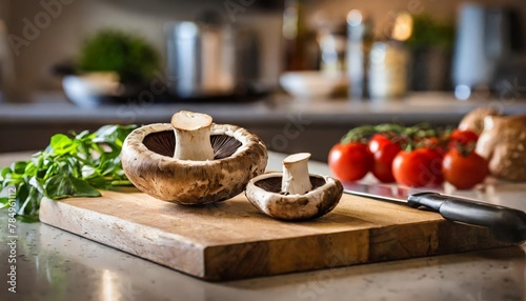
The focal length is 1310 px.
The estimate for the length of the wooden cutting board is 1.2 feet.
The width across the stainless steel pot at [207, 58] works out to 0.6 feet.
Measured along its longest side, the white ceramic bowl at [311, 83] is about 0.4 feet.
